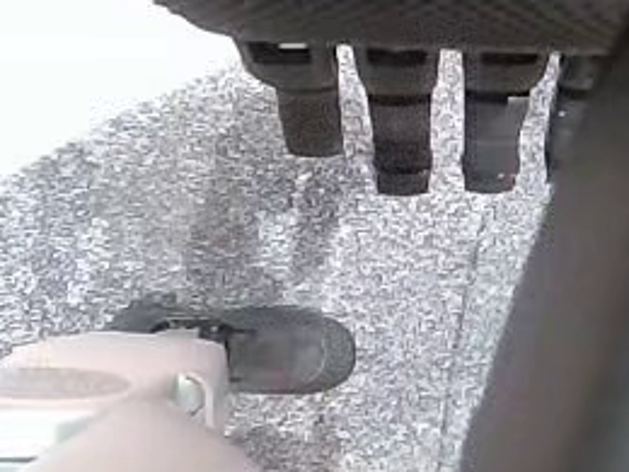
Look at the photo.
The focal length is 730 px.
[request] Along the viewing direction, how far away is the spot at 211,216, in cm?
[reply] 60.6 centimeters
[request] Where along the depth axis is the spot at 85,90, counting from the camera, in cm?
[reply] 60.4 centimeters
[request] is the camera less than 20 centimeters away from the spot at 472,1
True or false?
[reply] true
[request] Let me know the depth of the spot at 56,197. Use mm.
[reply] 598 millimeters
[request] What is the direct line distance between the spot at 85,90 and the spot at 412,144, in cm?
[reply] 46.5 centimeters
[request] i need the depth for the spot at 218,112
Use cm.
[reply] 61.1 centimeters
